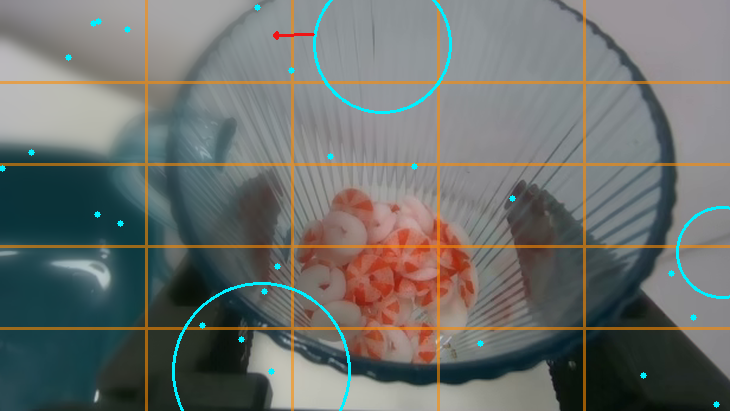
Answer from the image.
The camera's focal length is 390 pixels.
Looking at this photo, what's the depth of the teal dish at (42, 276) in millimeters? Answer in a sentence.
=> It's roughly 278 mm from the lens.
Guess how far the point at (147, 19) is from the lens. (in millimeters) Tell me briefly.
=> Estimated at 352 mm.
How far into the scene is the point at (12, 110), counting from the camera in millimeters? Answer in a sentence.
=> It's roughly 335 mm from the lens.
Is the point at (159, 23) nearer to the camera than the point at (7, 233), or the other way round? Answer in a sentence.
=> The point at (7, 233) is closer to the camera.
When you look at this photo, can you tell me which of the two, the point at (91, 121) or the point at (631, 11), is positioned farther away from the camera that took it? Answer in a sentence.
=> The point at (91, 121) is the farther one.
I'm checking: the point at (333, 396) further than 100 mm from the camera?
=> Yep.
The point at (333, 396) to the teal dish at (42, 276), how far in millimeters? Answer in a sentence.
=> They're about 237 mm apart.
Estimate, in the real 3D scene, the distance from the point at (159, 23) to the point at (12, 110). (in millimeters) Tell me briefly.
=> ~151 mm
